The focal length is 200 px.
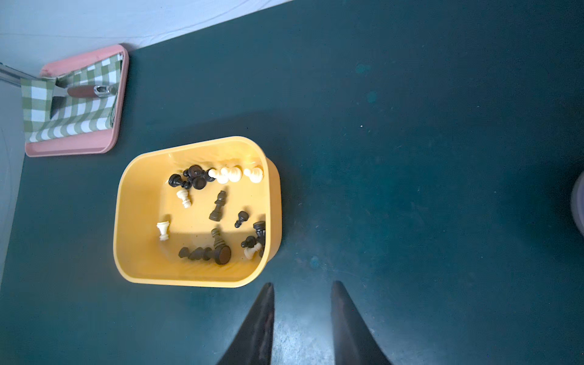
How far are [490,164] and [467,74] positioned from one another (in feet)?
0.35

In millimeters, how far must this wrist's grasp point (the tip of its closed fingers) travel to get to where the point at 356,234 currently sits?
184

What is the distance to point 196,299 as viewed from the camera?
12.52 inches

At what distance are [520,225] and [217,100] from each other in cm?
44.1

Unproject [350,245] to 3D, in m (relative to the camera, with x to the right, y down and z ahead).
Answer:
(0.072, 0.079, 0.262)

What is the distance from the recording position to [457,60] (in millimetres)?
255

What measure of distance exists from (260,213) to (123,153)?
13.20 inches

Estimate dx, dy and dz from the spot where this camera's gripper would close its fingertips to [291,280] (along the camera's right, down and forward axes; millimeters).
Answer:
(-5, 77, 182)

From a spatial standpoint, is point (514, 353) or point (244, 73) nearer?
point (514, 353)

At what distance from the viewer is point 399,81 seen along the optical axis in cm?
27.3

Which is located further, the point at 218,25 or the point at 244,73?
the point at 218,25

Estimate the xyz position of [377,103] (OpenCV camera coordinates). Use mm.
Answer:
(112, -96, 278)

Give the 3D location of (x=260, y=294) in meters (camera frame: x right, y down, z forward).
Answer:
(-0.014, 0.044, 0.084)

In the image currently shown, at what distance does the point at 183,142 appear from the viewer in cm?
37.2

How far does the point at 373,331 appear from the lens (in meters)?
0.24

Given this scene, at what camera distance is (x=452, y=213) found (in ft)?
0.77

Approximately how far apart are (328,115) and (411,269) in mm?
212

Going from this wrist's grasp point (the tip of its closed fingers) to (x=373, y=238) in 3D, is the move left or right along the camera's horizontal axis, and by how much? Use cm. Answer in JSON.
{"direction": "right", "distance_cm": 9.7}

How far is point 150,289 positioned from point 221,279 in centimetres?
20.3

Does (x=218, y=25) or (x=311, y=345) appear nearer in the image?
(x=311, y=345)

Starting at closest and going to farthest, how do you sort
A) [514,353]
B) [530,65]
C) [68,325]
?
[514,353] < [530,65] < [68,325]

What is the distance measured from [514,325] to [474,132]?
0.19m

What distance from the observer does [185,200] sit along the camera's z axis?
33.5 centimetres

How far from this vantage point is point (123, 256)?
29.2cm

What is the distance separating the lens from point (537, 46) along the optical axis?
0.761ft

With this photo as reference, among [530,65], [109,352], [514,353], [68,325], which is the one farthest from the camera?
[68,325]

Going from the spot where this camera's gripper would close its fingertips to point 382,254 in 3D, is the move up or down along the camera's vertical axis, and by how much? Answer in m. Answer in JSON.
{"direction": "down", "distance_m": 0.034}
